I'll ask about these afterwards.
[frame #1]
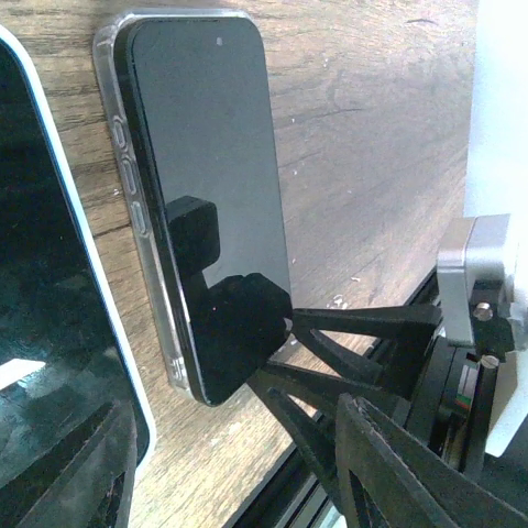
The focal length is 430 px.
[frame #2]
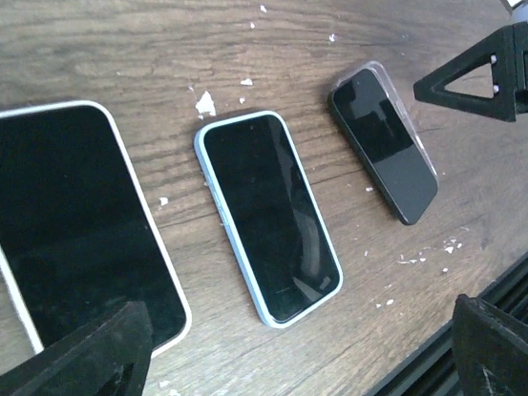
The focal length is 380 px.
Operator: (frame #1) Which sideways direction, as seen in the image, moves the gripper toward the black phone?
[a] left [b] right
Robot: a
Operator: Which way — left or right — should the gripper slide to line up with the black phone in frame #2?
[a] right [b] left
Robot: a
